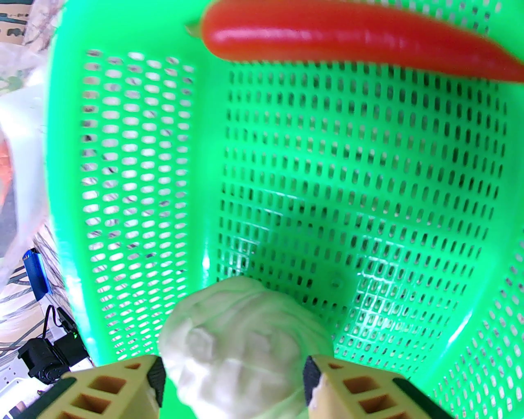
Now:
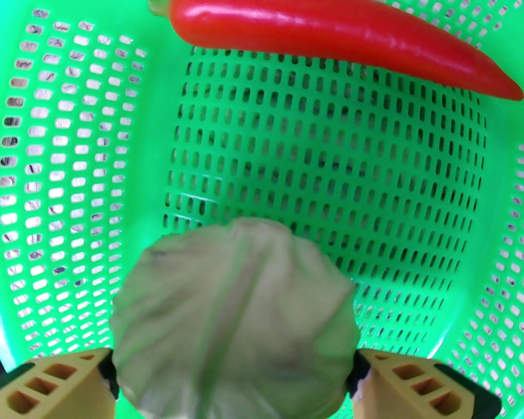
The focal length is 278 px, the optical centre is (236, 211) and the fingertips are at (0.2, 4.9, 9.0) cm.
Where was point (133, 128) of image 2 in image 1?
[191, 131]
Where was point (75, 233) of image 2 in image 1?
[147, 216]
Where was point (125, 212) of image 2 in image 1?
[188, 198]
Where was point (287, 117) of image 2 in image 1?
[314, 116]
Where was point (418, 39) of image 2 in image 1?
[417, 35]
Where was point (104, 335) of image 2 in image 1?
[169, 300]
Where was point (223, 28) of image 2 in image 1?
[246, 46]
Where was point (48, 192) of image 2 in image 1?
[122, 186]
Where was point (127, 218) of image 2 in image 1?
[191, 203]
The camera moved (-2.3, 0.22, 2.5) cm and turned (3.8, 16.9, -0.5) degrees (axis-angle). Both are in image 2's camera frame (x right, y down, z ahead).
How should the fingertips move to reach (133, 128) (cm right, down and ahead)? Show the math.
Match in image 1: (191, 131)
Lens distortion: too large to triangulate
Depth ≈ 12.5 cm
Right of the camera ≈ -5.1 cm
Down from the camera ≈ -4.1 cm
From the fingertips = (right, down, depth) - fingertips = (-5.1, -4.1, 12.5) - (0.2, 4.9, 9.0) = (-5.3, -9.0, 3.5) cm
Between the fingers? no
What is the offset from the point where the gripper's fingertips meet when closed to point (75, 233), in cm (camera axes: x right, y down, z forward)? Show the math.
Match in image 1: (147, 216)
Lens distortion: too large to triangulate
Depth ≈ 11.1 cm
Right of the camera ≈ -7.4 cm
Down from the camera ≈ 1.0 cm
From the fingertips = (right, down, depth) - fingertips = (-7.4, 1.0, 11.1) - (0.2, 4.9, 9.0) = (-7.6, -3.9, 2.1) cm
Between the fingers? no
